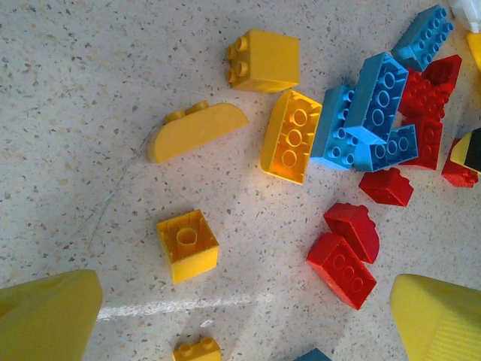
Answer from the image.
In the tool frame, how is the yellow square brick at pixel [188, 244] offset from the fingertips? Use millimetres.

left by 35 millimetres, down by 46 millimetres, forward by 76 millimetres

